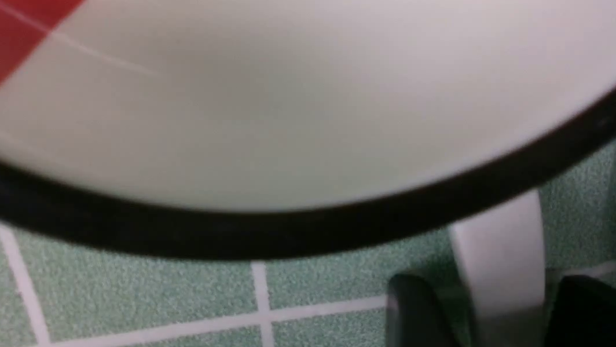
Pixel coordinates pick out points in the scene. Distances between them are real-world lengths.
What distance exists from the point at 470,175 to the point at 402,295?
5.9 centimetres

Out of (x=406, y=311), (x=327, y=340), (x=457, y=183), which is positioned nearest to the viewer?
(x=457, y=183)

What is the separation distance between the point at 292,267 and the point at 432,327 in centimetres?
3.3

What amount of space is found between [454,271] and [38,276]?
90 mm

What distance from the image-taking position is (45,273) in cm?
10.6

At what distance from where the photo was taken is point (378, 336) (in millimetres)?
124

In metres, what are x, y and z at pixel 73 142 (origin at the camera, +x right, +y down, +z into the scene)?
(-0.023, -0.003, 0.050)

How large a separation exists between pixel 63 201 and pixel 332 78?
3.3cm

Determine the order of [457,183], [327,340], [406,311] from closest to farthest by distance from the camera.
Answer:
[457,183] → [406,311] → [327,340]

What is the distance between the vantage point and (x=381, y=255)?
0.116 meters

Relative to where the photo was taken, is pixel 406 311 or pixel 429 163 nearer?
pixel 429 163

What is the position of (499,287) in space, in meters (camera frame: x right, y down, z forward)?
(0.038, 0.022, 0.105)

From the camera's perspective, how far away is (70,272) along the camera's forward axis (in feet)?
0.349

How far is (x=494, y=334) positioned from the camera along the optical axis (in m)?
0.109

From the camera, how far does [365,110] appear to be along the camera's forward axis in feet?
0.193

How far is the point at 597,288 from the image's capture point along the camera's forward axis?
0.111m

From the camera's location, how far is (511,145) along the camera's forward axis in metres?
0.051

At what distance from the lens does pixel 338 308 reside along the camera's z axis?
11.9 cm

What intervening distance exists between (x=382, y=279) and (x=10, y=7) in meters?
0.088

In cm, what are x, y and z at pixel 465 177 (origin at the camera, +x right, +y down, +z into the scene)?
(1.5, 0.0, 5.2)

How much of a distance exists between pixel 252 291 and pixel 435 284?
0.137 ft

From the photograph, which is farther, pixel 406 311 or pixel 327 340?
pixel 327 340

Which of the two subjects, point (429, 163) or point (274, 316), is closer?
point (429, 163)
